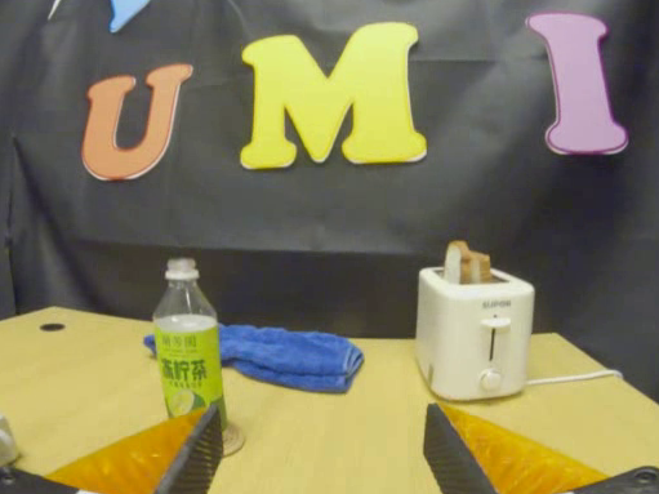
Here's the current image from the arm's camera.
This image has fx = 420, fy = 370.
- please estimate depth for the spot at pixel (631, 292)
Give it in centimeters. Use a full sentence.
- The camera sees the spot at pixel (631, 292) at a depth of 55.7 centimeters.
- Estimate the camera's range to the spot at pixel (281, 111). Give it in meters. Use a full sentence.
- The estimated depth of the spot at pixel (281, 111) from the camera is 0.759 meters.
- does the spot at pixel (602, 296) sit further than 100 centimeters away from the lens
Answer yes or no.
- no
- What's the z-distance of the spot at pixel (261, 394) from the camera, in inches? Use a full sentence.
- From the lens, the spot at pixel (261, 394) is about 19.8 inches away.
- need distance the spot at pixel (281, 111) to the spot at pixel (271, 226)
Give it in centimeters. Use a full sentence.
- The Euclidean distance from the spot at pixel (281, 111) to the spot at pixel (271, 226) measures 25.4 centimeters.
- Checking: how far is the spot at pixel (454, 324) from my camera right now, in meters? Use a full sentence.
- Seen from the camera, the spot at pixel (454, 324) lies at a depth of 0.449 meters.
